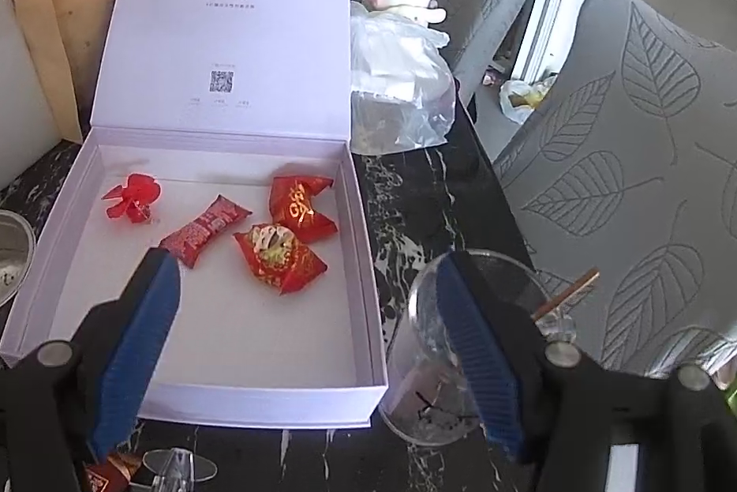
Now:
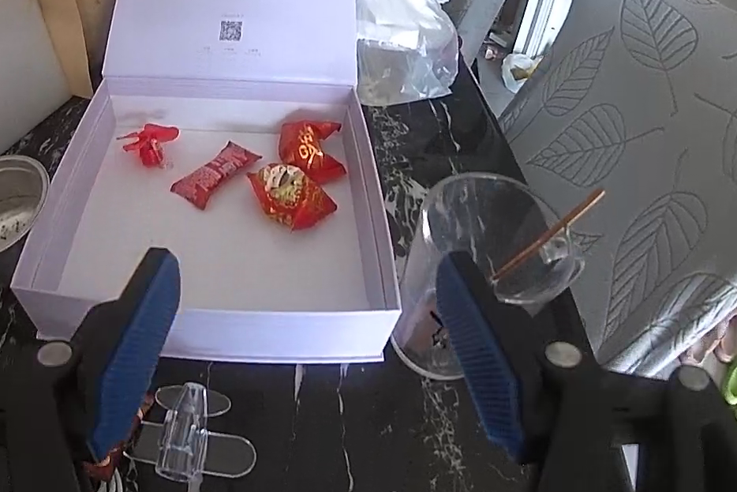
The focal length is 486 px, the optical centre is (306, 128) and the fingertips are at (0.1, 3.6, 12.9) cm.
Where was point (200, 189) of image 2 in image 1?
[188, 247]
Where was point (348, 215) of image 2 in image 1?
[338, 276]
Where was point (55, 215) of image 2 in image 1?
[45, 264]
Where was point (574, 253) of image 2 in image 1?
[565, 327]
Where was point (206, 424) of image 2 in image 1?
[193, 488]
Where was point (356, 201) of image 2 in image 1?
[346, 261]
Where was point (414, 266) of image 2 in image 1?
[402, 338]
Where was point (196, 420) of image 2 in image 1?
[183, 485]
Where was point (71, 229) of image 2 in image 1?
[60, 280]
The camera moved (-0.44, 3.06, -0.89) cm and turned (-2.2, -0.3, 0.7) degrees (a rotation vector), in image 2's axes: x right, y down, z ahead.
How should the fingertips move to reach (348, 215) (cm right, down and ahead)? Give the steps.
Match in image 1: (338, 276)
Lens distortion: too large to triangulate
Depth ≈ 37.1 cm
Right of the camera ≈ 3.3 cm
Down from the camera ≈ 6.8 cm
From the fingertips = (right, down, depth) − fingertips = (3.3, 6.8, 37.1) − (0.1, 3.6, 12.9) = (3.2, 3.2, 24.2) cm
Between the fingers? no
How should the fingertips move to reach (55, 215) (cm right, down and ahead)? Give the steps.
Match in image 1: (45, 264)
Lens distortion: too large to triangulate
Depth ≈ 29.3 cm
Right of the camera ≈ -16.9 cm
Down from the camera ≈ 5.9 cm
From the fingertips = (right, down, depth) − fingertips = (-16.9, 5.9, 29.3) − (0.1, 3.6, 12.9) = (-17.0, 2.3, 16.4) cm
Between the fingers? no
